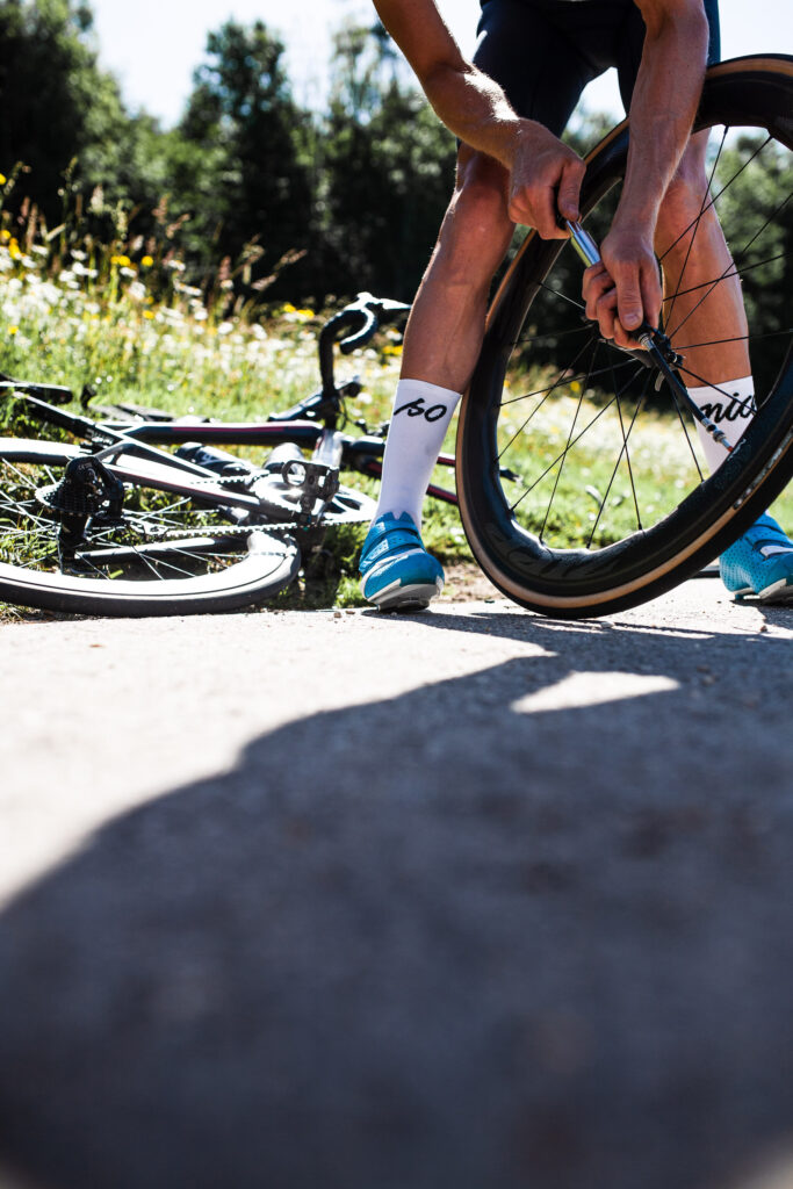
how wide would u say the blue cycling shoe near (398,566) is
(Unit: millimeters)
90 millimeters.
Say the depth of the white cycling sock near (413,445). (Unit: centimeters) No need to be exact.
162 centimeters.
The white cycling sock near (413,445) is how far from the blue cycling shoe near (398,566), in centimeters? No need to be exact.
19 centimeters.
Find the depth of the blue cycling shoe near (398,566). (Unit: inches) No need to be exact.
59 inches.
